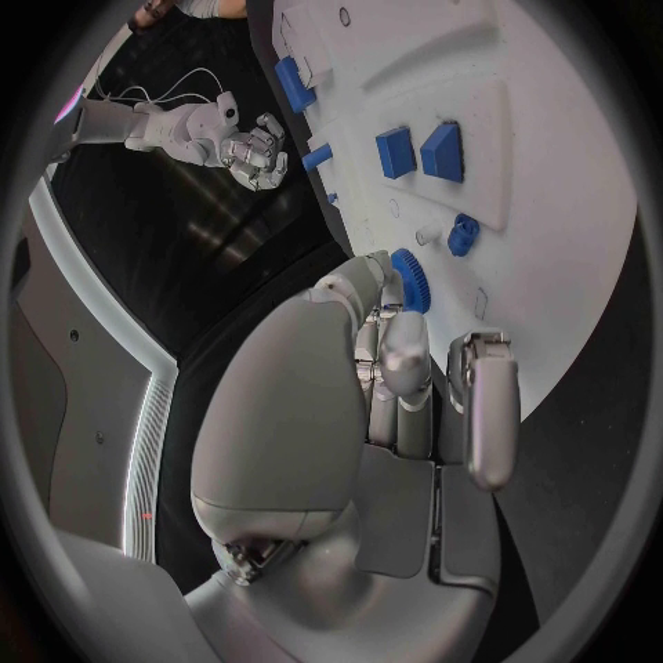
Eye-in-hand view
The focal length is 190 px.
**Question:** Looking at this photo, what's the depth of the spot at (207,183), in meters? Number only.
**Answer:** 0.658

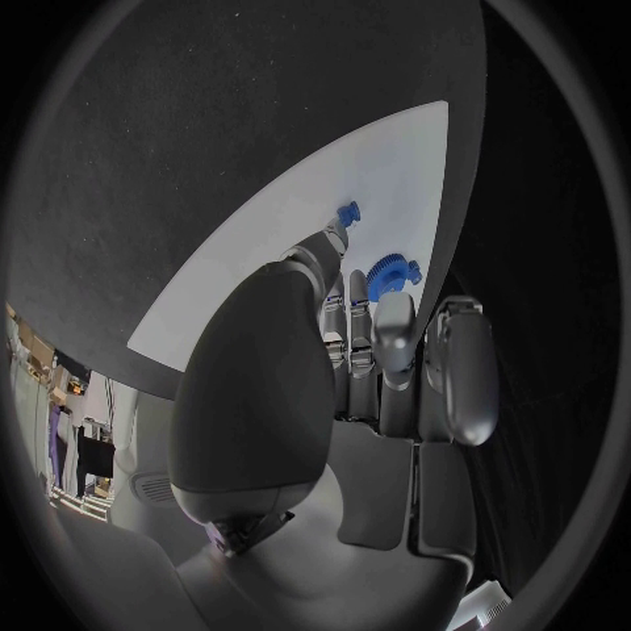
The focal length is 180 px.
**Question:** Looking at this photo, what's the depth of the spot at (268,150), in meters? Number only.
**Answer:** 0.092

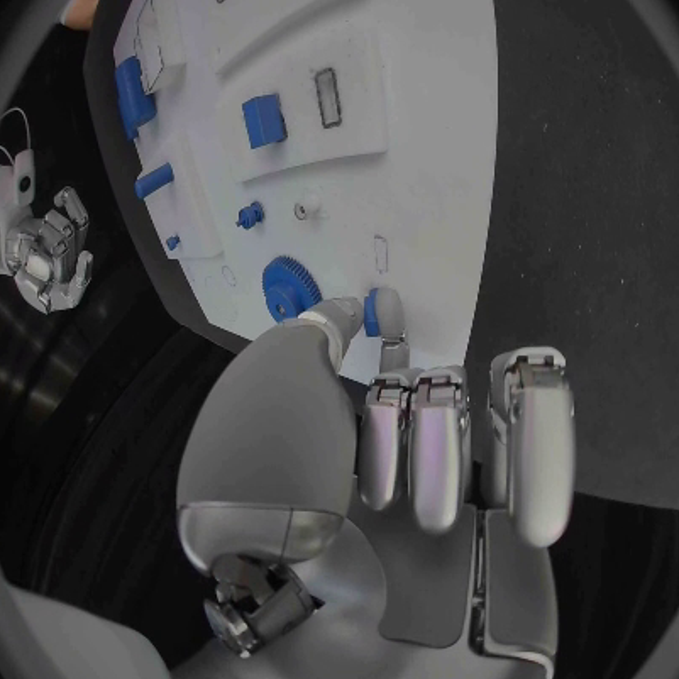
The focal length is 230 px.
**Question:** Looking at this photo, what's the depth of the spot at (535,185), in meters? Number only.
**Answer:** 0.072

